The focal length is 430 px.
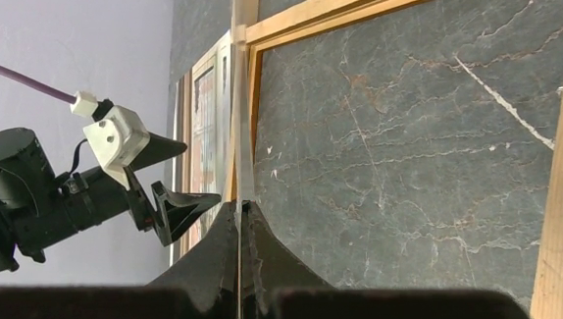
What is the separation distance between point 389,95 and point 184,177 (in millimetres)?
476

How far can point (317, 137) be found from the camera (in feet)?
1.044

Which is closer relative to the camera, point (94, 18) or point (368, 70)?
point (368, 70)

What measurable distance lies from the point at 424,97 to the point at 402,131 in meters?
0.022

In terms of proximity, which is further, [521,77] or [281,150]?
[281,150]

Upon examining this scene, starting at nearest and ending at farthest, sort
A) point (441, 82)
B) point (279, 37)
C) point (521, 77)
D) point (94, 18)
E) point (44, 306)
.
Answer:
point (44, 306)
point (521, 77)
point (441, 82)
point (279, 37)
point (94, 18)

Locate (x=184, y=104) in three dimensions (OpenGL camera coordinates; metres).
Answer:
(-0.159, 0.090, -0.685)

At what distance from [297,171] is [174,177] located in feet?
1.479

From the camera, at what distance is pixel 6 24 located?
2.491 ft

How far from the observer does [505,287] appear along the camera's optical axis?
0.182 meters

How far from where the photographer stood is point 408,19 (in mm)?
239

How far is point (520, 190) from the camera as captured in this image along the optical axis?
0.586 feet

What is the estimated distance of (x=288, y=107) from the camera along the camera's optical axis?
36.1 centimetres

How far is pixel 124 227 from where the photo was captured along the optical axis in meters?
0.901

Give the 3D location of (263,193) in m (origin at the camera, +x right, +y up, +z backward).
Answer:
(-0.018, -0.032, -0.400)

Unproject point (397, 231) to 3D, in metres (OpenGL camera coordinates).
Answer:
(0.064, -0.040, -0.240)

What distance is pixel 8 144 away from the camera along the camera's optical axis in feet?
1.171

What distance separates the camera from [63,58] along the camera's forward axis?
2.653ft

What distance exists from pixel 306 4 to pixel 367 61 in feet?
0.231

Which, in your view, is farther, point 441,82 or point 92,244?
point 92,244

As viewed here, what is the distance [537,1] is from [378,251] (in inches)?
5.79

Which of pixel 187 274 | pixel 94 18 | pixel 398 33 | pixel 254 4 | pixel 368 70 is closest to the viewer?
pixel 187 274

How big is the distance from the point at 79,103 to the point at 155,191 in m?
0.105
